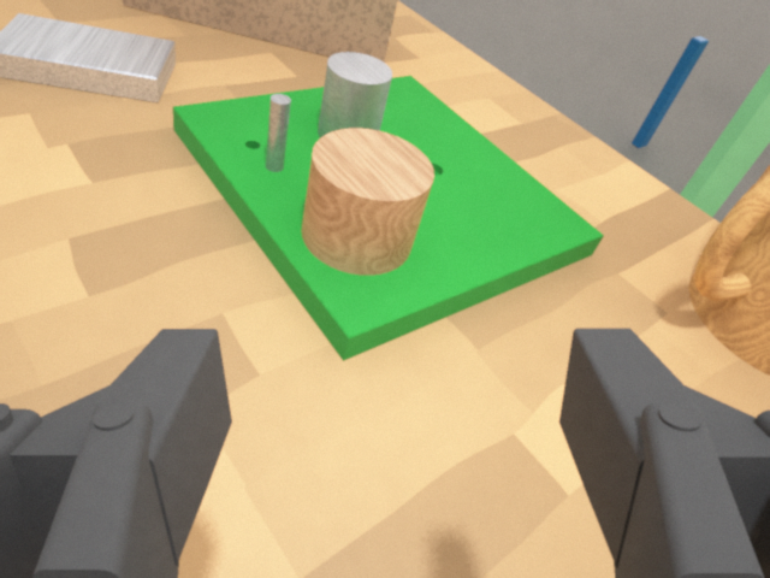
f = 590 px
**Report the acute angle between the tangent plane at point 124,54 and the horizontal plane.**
about 0°

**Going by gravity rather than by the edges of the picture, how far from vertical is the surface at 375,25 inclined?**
about 0°

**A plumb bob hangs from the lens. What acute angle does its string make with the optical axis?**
about 46°

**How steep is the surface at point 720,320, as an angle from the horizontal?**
about 85°

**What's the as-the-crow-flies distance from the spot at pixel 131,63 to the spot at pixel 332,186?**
about 16.8 cm

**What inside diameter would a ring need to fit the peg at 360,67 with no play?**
about 3.1 cm

